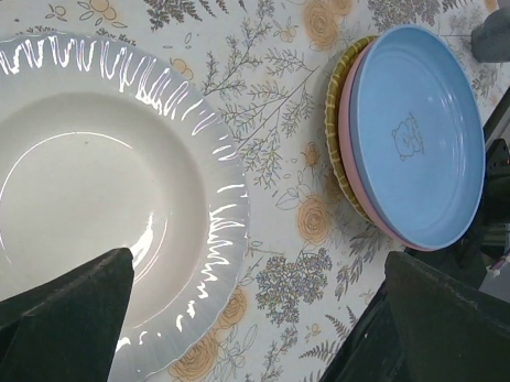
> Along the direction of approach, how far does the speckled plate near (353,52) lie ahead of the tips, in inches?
The speckled plate near (353,52) is 10.0 inches ahead.
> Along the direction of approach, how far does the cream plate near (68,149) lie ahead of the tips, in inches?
The cream plate near (68,149) is 3.7 inches ahead.
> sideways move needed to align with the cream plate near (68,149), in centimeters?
Something like 10.6 centimeters to the left.
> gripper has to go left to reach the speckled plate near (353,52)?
No
